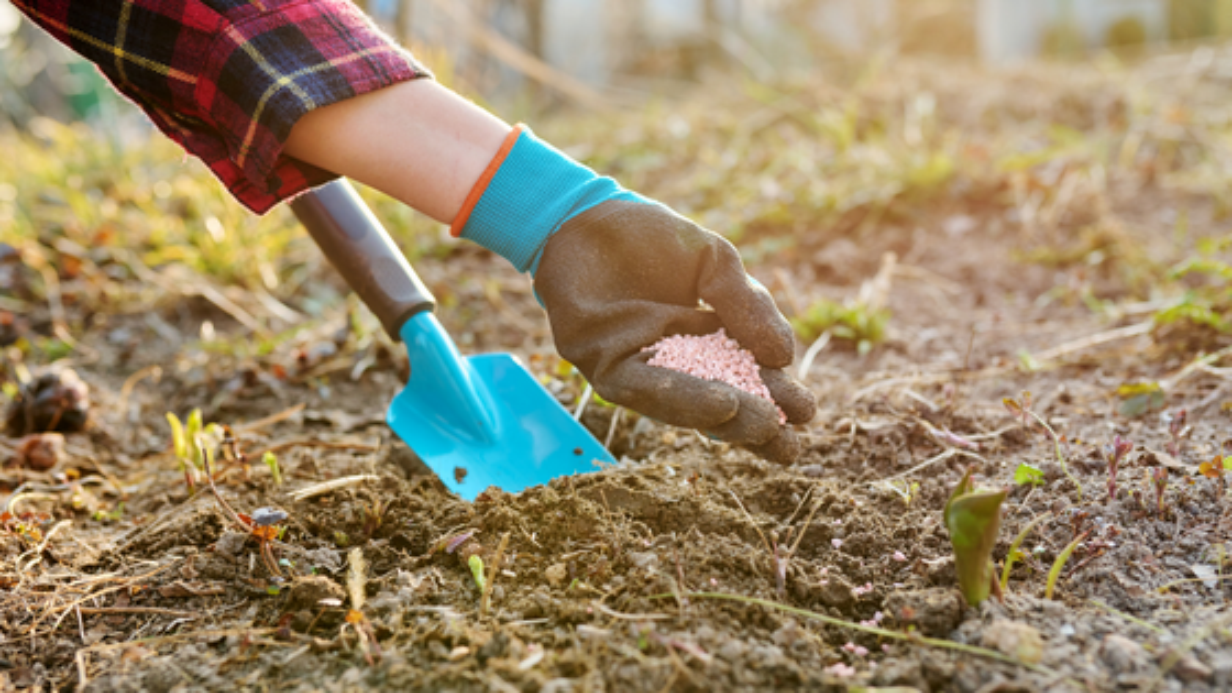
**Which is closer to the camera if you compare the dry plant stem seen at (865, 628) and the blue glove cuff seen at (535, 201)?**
the dry plant stem

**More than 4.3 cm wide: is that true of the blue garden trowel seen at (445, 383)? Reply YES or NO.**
YES

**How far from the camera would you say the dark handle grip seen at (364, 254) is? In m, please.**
0.617 m

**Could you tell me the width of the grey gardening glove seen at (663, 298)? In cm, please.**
9.8 cm

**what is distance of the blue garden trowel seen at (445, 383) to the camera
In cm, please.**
60.6 cm

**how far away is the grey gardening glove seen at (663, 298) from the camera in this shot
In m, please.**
0.507 m

